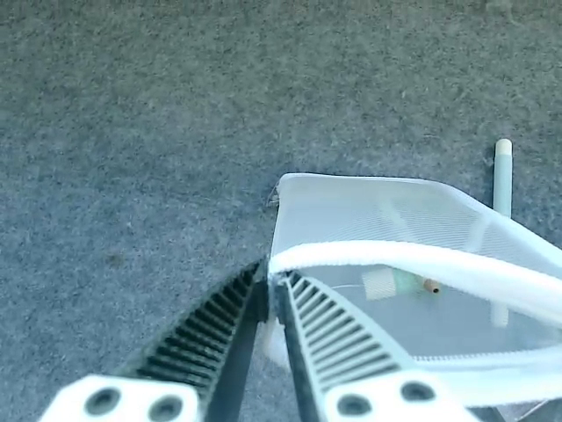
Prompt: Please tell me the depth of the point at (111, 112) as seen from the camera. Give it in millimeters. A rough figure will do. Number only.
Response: 295

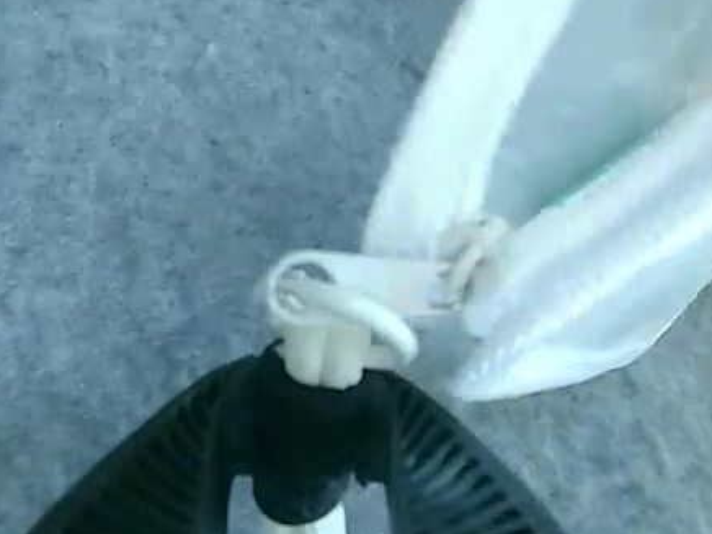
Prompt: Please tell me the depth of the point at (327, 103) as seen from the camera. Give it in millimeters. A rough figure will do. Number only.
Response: 271

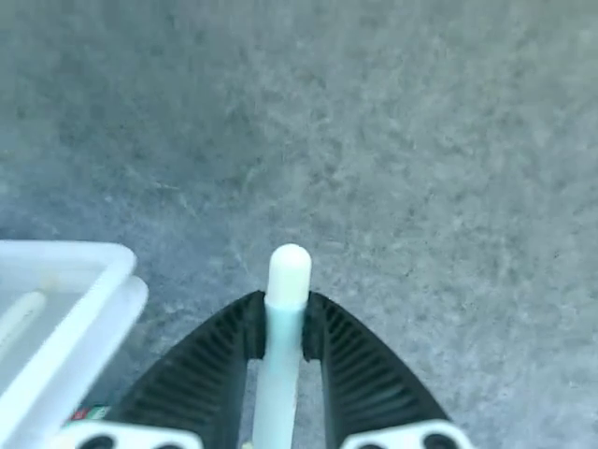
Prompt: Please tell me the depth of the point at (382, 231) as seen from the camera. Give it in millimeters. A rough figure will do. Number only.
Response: 196

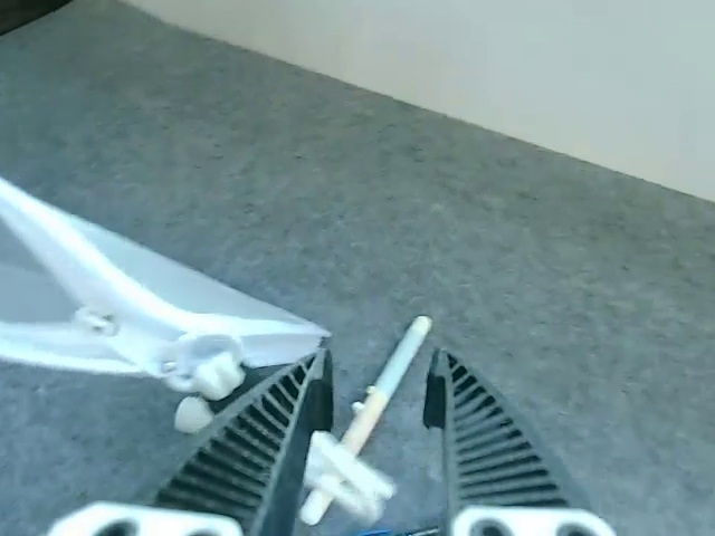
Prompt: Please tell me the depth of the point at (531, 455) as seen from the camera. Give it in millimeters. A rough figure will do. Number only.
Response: 91

